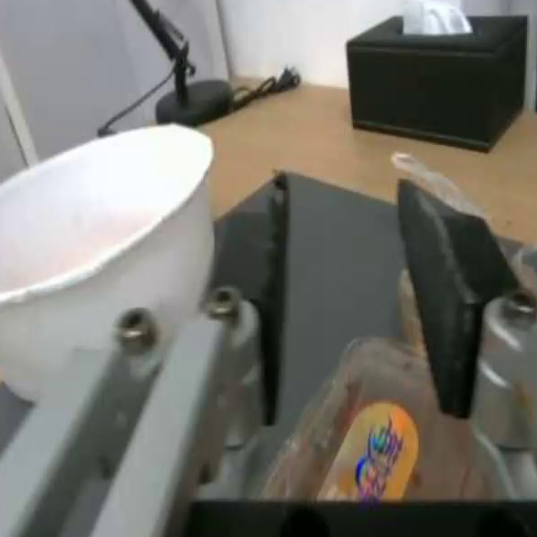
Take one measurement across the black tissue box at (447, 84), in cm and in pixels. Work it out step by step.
True span: about 22.4 cm
Opposite edges: (350, 84), (523, 84)
Span in pixels = 523 - 350 = 173 px
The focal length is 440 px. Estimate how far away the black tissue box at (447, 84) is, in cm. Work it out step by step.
Distance from the camera = focal length * true span / span in pixels = 440 * 22.4 / 173 = 57.0 cm
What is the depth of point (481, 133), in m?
0.518
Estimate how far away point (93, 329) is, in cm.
29.5
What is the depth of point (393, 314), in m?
0.346
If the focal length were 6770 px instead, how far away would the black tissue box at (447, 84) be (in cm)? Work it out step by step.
Distance from the camera = focal length * true span / span in pixels = 6770 * 22.4 / 173 = 876.6 cm
